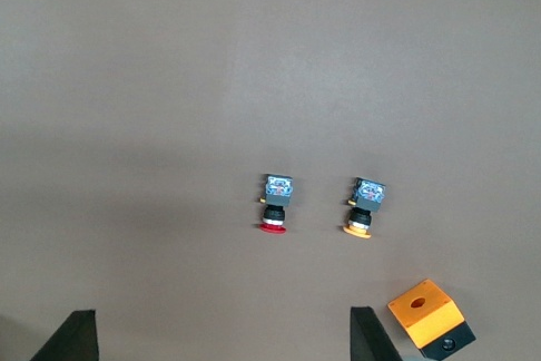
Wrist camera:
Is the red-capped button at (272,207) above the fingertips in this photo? yes
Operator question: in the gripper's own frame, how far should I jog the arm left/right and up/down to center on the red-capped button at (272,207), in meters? right: 0.04 meters / down: 0.06 meters
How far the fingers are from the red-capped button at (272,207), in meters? 0.42 meters
